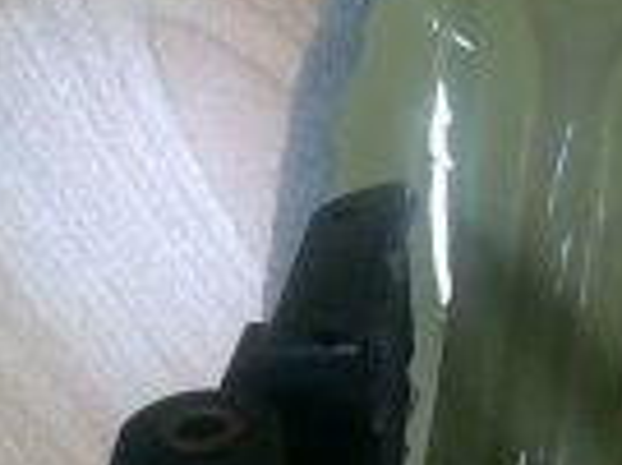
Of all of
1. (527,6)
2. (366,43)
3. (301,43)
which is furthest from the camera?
(301,43)

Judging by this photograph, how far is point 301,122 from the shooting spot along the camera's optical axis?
14.6 centimetres

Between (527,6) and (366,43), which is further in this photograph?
(366,43)

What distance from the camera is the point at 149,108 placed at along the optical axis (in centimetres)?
17.3

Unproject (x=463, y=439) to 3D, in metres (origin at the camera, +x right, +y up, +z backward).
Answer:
(0.017, -0.023, -0.112)

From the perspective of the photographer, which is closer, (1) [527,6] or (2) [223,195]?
(1) [527,6]

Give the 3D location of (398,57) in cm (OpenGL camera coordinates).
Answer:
(1.1, 2.2, -12.7)

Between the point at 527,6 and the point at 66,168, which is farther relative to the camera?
the point at 66,168

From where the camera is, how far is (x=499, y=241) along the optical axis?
109 mm

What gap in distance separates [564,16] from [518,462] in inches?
2.03

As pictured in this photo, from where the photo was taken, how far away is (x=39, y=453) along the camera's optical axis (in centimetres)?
17.8

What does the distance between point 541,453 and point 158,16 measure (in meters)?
0.10

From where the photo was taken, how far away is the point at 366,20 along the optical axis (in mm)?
138

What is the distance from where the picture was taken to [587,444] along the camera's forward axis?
0.10 meters

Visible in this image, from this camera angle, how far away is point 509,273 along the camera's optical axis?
0.11 metres

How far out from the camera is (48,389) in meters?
0.18

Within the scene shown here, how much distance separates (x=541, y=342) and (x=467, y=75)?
0.04 metres

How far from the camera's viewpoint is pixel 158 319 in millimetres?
173

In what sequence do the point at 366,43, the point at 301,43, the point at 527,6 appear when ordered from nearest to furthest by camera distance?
the point at 527,6 < the point at 366,43 < the point at 301,43

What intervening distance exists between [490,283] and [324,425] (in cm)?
3.9

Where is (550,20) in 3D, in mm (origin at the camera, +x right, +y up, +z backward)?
(28, 25, -115)

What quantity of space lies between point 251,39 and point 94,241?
0.04 metres
